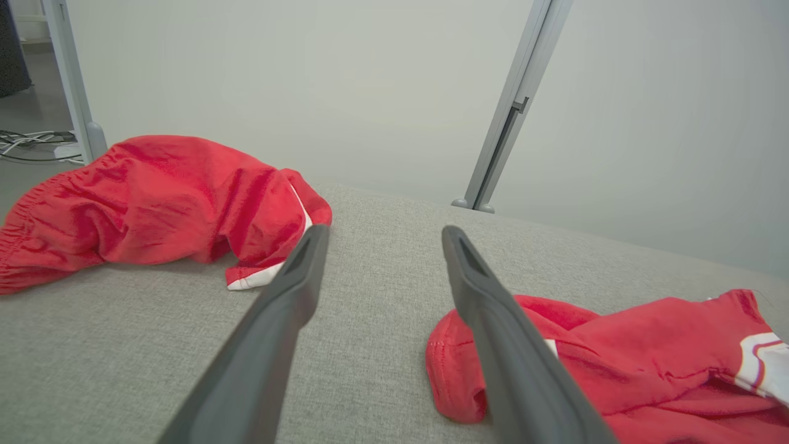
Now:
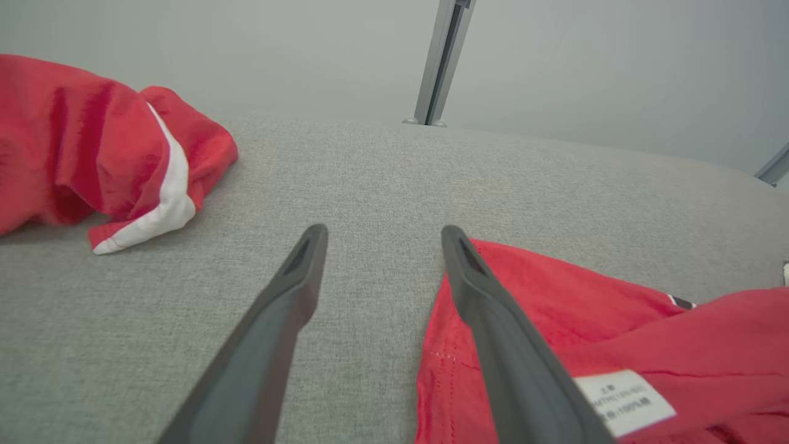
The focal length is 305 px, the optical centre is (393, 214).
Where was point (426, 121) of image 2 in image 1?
[475, 203]
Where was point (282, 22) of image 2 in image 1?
[363, 112]
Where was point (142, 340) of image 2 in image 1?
hidden
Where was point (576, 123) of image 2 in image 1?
[622, 219]
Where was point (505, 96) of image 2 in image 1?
[551, 188]
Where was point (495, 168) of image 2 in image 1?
[543, 259]
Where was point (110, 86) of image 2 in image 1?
[271, 171]
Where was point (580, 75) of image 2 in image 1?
[626, 176]
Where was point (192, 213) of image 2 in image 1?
hidden
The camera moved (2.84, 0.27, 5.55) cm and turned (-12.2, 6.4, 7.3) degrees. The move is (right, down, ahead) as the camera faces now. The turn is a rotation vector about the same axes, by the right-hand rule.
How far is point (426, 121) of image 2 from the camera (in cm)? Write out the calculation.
Same point in image 1: (475, 203)
Lens distortion: small
Corrected for the turn = (475, 203) rotated by (12.2, -6.4, -7.3) degrees = (435, 129)
Parallax in x = 435 − 426 = 9 px, too small to triangulate
Depth ≈ 71.6 cm
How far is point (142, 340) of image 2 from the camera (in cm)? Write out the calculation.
Same point in image 1: hidden, so can't triangulate
Depth ≈ 14.8 cm
